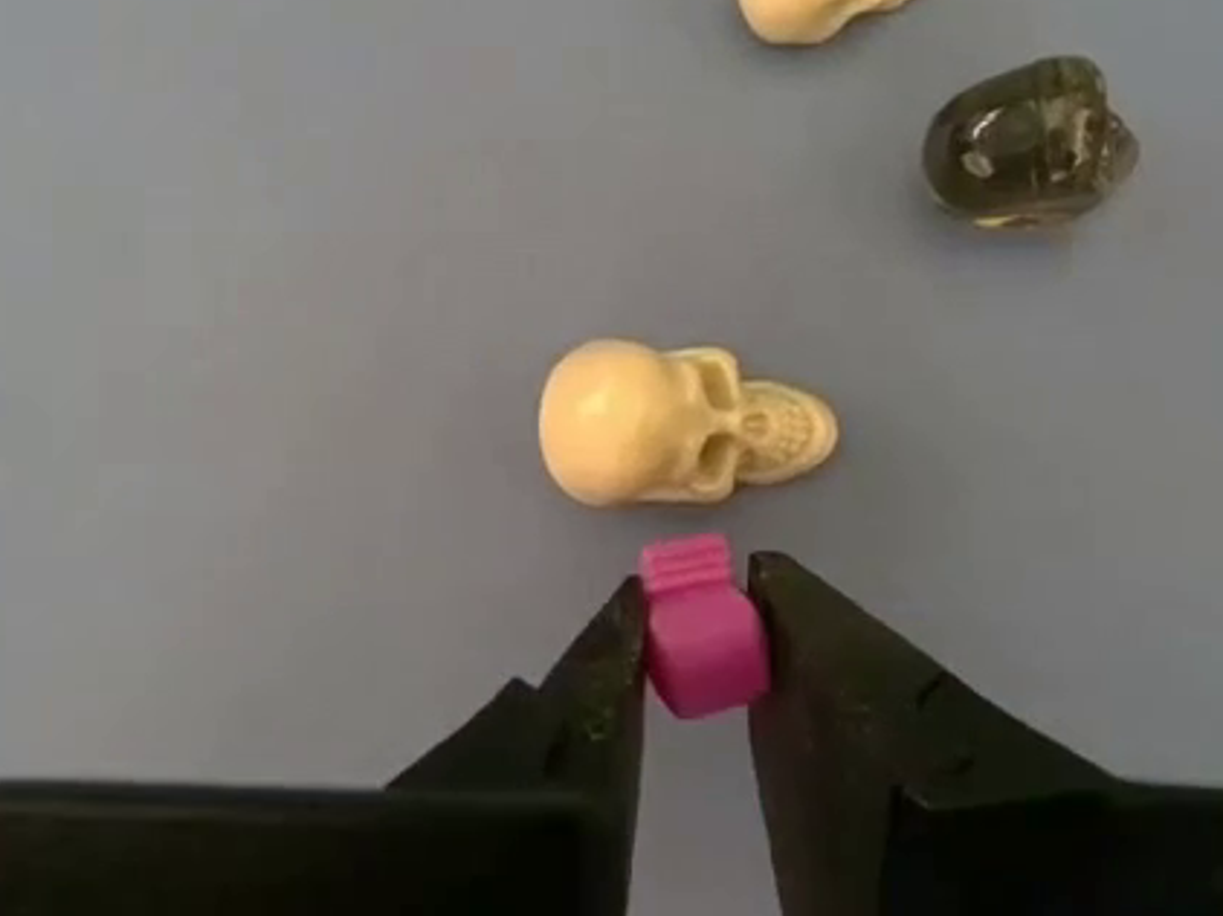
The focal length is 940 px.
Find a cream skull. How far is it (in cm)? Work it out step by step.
Location: (662, 430)
Endpoints: (540, 421), (836, 421)
Apparent size = 836 - 540 = 296 px
True size ≈ 3.5 cm
Depth = focal length · true size / apparent size = 940 · 3.5 / 296 = 11.1 cm
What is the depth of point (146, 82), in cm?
13.4
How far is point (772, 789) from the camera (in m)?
0.085
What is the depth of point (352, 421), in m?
0.126
